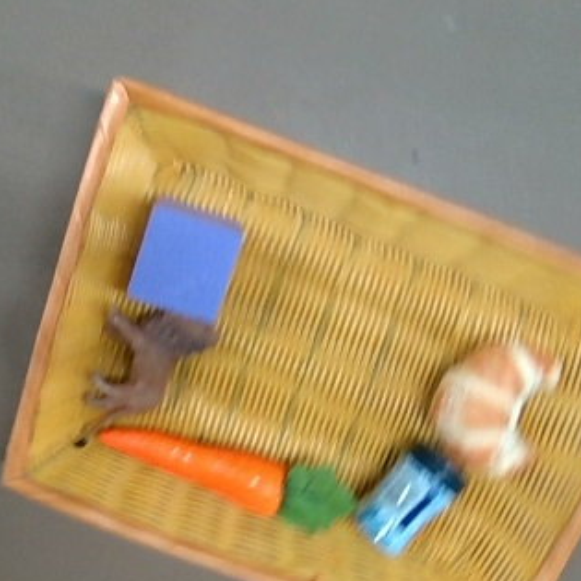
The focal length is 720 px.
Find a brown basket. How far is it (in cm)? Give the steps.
Position in the image: (371, 281)
Opposite edges: (249, 580), (401, 187)
Size in pixels = √((401 − 249)² + (580 − 187)²) = 421 px
True size ≈ 28.6 cm
Distance = focal length × true size ÷ size in pixels = 720 × 28.6 ÷ 421 = 48.9 cm
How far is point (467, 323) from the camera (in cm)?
51.8
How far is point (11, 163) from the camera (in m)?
0.506
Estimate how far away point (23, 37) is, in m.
0.487
